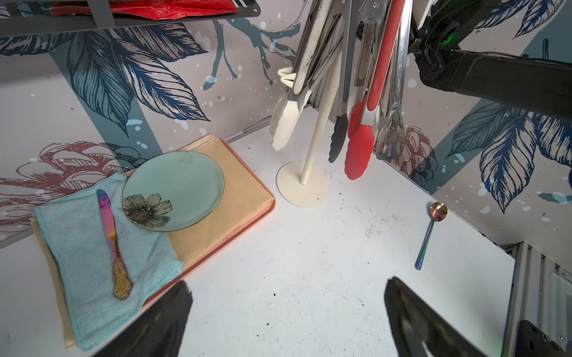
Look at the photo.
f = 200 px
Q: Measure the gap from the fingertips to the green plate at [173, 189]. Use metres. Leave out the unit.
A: 0.427
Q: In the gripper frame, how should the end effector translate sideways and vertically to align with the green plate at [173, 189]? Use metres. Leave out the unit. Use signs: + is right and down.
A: (-0.245, 0.140)
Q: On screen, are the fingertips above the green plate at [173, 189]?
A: no
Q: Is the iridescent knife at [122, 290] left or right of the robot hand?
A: left
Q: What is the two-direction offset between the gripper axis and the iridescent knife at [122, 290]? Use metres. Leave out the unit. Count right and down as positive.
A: (-0.259, 0.212)
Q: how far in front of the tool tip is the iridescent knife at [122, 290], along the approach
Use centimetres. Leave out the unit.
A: 14.5
